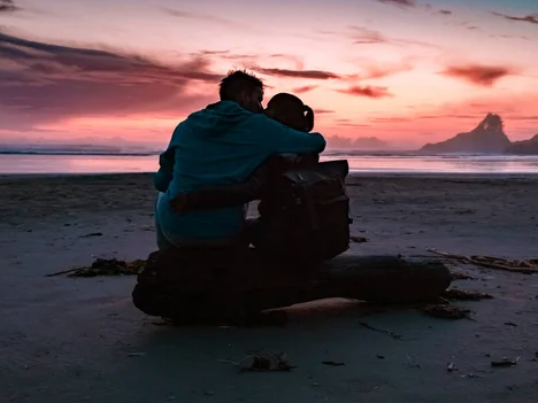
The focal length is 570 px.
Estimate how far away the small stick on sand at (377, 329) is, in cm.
435.9
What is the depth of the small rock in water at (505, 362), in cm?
366.2
